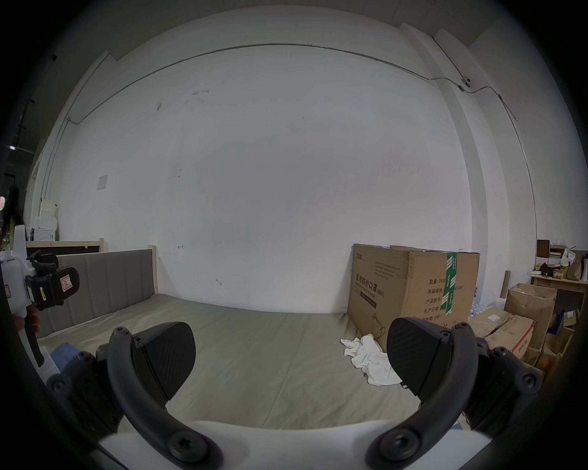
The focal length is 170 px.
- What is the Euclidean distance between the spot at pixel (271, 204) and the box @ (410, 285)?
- Taking depth into account, the spot at pixel (271, 204) and the box @ (410, 285) are 92.8 centimeters apart.
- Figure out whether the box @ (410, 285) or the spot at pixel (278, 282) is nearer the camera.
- Between the spot at pixel (278, 282) and the box @ (410, 285), the one that comes first in depth is the box @ (410, 285).
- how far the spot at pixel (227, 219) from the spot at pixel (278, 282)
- Taking depth into account, the spot at pixel (227, 219) and the spot at pixel (278, 282) are 55.1 centimeters apart.
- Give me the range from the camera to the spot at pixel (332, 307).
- The camera's distance to the spot at pixel (332, 307) comes out to 114.0 centimeters.
